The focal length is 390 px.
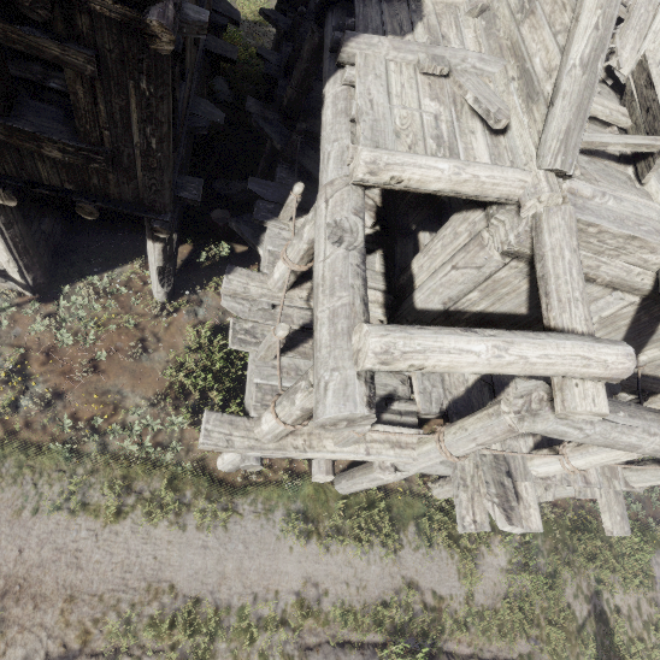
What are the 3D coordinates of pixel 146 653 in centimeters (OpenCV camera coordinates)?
(-278, 490, 566)

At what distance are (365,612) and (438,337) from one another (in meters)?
6.31

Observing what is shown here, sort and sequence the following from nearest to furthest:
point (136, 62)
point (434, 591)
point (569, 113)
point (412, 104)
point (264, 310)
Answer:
point (136, 62) → point (569, 113) → point (412, 104) → point (264, 310) → point (434, 591)

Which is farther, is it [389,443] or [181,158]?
[181,158]

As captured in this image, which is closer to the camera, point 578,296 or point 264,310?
point 578,296

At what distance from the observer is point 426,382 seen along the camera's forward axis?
21.2ft

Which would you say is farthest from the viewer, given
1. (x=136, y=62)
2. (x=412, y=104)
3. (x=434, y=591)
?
(x=434, y=591)

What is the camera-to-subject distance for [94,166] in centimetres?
495

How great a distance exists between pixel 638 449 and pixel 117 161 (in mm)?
7515

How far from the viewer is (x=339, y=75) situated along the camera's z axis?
5.61m

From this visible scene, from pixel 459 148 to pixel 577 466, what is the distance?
493cm

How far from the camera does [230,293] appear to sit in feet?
20.1

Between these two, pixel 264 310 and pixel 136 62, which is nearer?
pixel 136 62

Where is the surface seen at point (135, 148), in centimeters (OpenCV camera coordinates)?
(-244, -227, 484)

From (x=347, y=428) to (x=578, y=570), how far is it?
914cm

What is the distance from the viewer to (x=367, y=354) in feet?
10.7

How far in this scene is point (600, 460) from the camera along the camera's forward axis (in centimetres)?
560

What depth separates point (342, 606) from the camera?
6883mm

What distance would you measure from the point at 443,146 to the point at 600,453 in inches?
188

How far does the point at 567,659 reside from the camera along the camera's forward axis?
8.11 meters

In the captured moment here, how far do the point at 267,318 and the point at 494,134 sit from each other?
410 centimetres

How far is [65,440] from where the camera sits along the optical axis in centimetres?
657

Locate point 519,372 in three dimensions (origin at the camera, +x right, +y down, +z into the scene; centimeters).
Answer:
(173, 40, 355)
